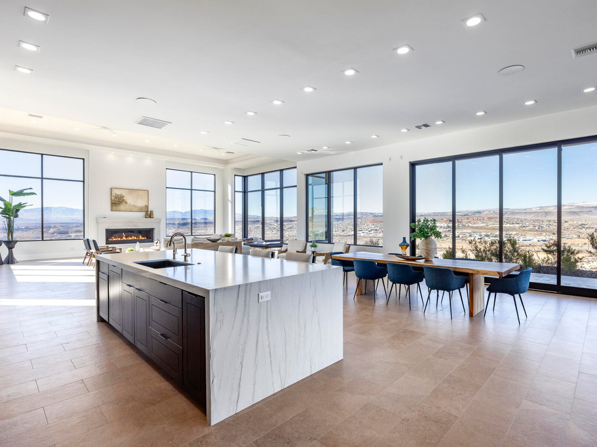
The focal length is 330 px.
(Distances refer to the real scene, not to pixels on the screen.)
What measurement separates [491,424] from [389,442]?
715 millimetres

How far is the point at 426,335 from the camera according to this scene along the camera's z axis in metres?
3.66

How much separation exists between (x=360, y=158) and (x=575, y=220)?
16.1 ft

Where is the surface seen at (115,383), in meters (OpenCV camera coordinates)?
(-1.45, 1.28, 2.66)

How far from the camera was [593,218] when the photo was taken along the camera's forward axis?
17.7 feet

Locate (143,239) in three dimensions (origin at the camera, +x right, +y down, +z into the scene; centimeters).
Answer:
(-570, 61, 1231)

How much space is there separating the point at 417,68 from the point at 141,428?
4.42 m

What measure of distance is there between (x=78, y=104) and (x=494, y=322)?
6.97 metres

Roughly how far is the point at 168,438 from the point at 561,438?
7.64ft

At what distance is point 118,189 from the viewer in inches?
466

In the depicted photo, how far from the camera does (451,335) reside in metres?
3.65

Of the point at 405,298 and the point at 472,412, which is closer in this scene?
the point at 472,412

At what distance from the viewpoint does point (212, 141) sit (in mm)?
7929

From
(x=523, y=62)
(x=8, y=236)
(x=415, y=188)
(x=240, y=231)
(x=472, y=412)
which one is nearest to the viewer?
(x=472, y=412)

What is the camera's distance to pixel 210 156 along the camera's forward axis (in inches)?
512

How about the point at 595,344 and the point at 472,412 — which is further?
the point at 595,344

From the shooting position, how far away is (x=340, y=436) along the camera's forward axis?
1.95 metres

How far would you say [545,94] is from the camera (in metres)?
4.71

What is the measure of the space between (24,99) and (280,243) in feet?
23.0

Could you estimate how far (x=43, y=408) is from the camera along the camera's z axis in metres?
2.32

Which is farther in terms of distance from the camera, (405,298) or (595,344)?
(405,298)

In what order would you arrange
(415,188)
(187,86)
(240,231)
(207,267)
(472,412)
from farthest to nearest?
(240,231) > (415,188) > (187,86) > (207,267) > (472,412)

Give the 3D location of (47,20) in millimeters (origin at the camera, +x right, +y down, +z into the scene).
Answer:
(-2293, -1860, 3081)
